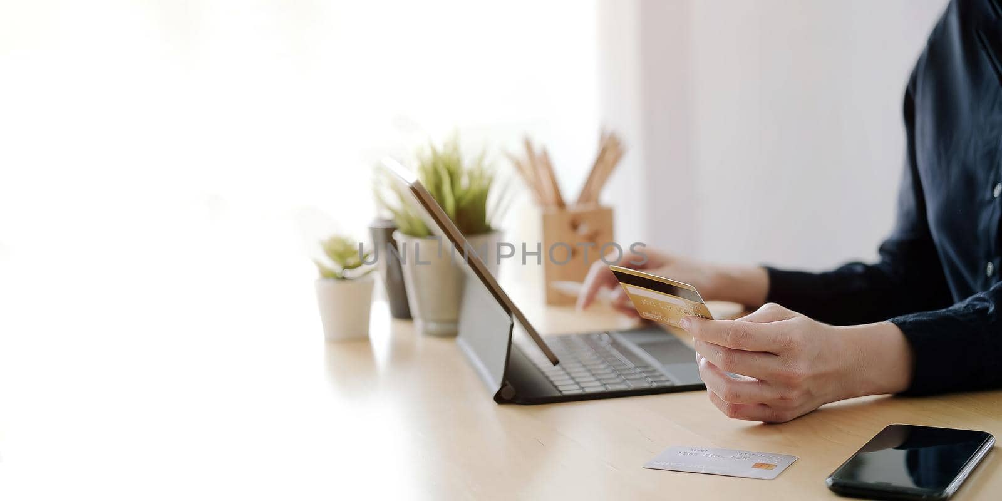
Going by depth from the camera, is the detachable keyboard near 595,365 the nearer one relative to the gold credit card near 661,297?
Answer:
nope
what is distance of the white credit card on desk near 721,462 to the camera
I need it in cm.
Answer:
Looks like 77.9 cm.
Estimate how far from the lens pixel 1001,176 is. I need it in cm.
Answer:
101.5 cm, roughly.
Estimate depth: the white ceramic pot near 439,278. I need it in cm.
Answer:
114.3 cm from the camera.
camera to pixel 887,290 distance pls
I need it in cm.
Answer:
Pixel 887,290 sits about 115.8 cm away.
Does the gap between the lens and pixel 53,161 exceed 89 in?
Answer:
nope
